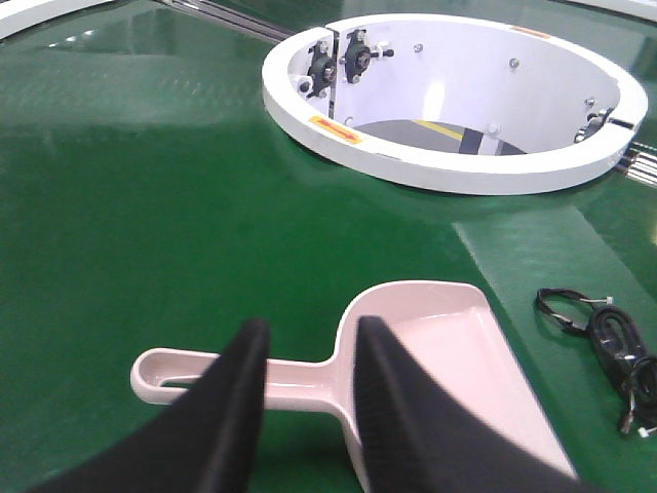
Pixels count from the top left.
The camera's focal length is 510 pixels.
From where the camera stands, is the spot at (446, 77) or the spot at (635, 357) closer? From the camera's viewpoint, the closer of the spot at (446, 77) and the spot at (635, 357) is the spot at (635, 357).
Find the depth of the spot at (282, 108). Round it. The spot at (282, 108) is at a depth of 68 centimeters.
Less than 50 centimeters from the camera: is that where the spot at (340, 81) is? No
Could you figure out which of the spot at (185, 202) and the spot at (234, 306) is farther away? Measured from the camera, the farther of the spot at (185, 202) and the spot at (234, 306) is the spot at (185, 202).
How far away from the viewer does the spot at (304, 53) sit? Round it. The spot at (304, 53) has a depth from the camera of 89 centimeters.
